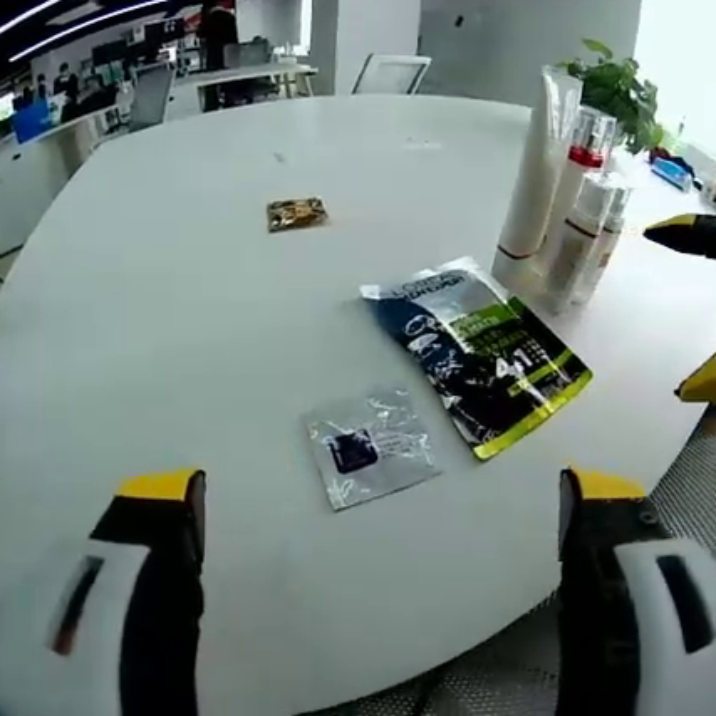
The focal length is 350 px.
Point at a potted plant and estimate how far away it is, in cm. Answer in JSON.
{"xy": [616, 89], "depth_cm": 60.6}
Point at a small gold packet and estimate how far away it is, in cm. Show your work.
Location: (299, 213)
Endpoints: (267, 217), (325, 209)
Apparent size = sqrt((325 - 267)^2 + (217 - 209)^2) = 59 px
True size ≈ 6.5 cm
Distance = focal length * true size / apparent size = 350 * 6.5 / 59 = 38.6 cm
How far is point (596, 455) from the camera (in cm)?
18.2
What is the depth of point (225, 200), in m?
0.400
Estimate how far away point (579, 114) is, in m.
0.210
